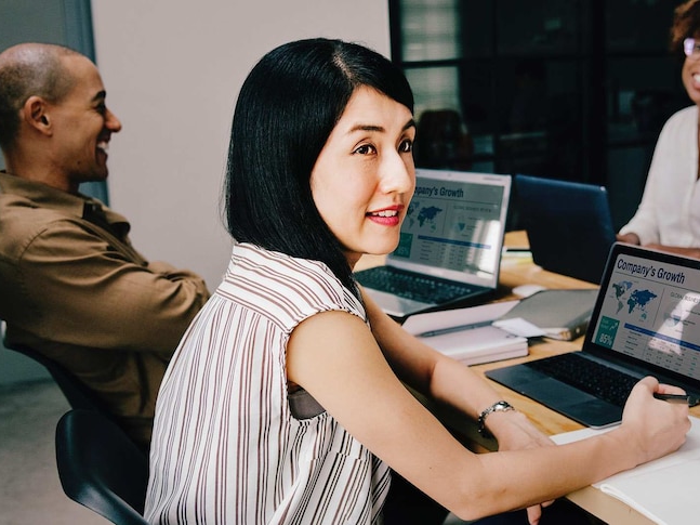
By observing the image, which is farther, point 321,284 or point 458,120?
point 458,120

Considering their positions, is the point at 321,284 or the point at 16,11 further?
the point at 16,11

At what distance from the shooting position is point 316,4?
11.9 ft

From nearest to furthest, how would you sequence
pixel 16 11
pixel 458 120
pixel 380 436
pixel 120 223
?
1. pixel 380 436
2. pixel 120 223
3. pixel 16 11
4. pixel 458 120

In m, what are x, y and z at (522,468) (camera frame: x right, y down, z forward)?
(0.22, 0.27, 1.05)

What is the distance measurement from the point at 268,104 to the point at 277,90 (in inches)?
0.9

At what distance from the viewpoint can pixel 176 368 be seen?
1206 mm

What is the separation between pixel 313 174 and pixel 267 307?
20 cm

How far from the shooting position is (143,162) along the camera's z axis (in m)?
3.38

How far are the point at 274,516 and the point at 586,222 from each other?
1.22 meters

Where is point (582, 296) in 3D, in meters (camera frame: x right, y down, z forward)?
(0.54, 0.08, 1.88)

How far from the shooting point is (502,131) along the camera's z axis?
13.9 ft

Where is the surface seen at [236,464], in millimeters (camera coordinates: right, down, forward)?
(-146, 261, 1064)

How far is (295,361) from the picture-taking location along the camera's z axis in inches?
41.2

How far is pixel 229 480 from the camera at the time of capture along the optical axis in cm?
107

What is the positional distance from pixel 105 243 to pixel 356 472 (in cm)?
93

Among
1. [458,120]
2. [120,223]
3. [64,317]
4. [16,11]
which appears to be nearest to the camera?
[64,317]

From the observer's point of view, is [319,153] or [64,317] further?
[64,317]

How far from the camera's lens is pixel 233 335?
1.10 metres

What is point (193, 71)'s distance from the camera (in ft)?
11.2

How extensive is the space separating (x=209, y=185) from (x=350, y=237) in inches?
96.1

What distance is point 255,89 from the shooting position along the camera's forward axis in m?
1.16

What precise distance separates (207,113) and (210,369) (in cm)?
252
